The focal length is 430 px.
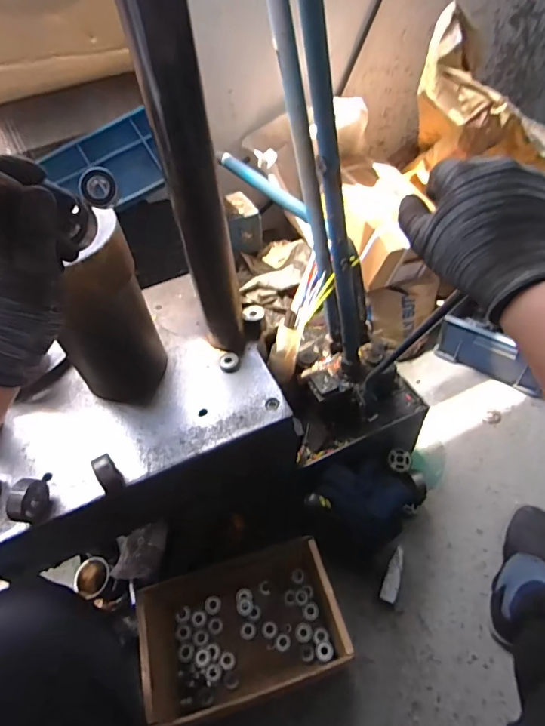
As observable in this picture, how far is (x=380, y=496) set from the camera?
74.3 cm

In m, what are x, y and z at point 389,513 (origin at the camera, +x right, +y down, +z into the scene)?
(0.198, 0.255, 0.730)

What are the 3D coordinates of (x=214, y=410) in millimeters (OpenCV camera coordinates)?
(-84, 70, 632)

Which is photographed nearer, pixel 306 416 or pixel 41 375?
pixel 41 375

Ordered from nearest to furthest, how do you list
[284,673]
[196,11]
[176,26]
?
[176,26]
[284,673]
[196,11]

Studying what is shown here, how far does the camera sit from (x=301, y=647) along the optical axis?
0.77 metres

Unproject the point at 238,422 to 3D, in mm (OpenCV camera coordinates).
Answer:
(-49, 84, 615)

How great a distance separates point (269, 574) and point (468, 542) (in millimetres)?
415

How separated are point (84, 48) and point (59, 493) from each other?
2.168 ft

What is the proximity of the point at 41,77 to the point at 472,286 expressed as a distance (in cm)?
71.4

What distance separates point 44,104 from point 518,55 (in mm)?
1283

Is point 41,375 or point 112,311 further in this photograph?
point 41,375

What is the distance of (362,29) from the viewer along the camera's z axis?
3.310 ft

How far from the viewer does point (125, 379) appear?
0.64 meters

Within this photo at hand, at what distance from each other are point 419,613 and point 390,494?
257 mm

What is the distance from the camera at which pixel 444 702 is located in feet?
2.40

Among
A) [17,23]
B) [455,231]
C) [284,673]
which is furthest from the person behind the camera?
[284,673]

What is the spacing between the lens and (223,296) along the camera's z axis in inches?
24.56

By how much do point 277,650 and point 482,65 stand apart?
61.34 inches

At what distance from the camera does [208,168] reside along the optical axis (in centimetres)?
49.3

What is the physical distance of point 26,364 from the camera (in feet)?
1.09

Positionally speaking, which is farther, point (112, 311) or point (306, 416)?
point (306, 416)

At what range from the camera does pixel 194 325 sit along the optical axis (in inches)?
29.31
